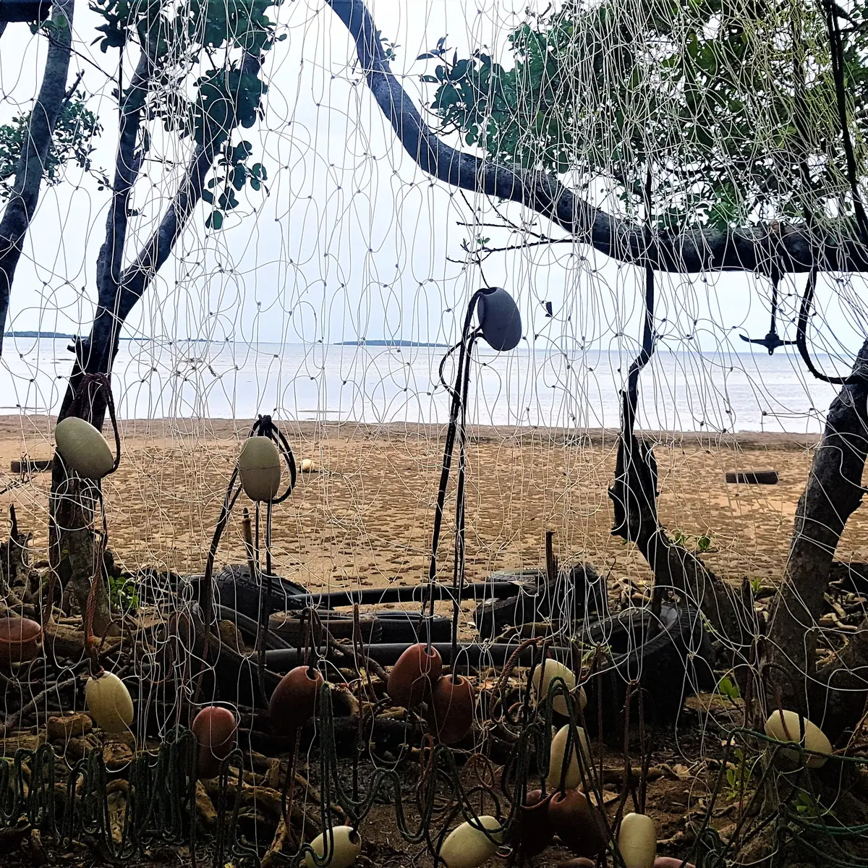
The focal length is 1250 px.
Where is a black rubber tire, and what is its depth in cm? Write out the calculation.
Location: (649, 667)
Edge pixels: (586, 722), (699, 620)
Span in pixels = sqrt((699 - 586)^2 + (722 - 620)^2) = 152 px
True span ≈ 48.6 cm
Depth = focal length * true span / span in pixels = 1250 * 48.6 / 152 = 399.7 cm
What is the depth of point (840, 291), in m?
3.324
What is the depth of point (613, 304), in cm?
330.4
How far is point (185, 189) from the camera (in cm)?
334.3
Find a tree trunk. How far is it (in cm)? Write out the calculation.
Location: (665, 550)
Edge pixels: (624, 396), (741, 661)
Span in pixels = sqrt((741 - 624)^2 + (661 - 396)^2) = 290 px
True span ≈ 84.0 cm
Depth = focal length * true span / span in pixels = 1250 * 84.0 / 290 = 362.1 cm
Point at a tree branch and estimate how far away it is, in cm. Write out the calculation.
Location: (122, 178)
Edge pixels: (104, 300), (148, 45)
Span in pixels = sqrt((148 - 104)^2 + (300 - 45)^2) = 259 px
True span ≈ 71.0 cm
Depth = focal length * true span / span in pixels = 1250 * 71.0 / 259 = 342.7 cm
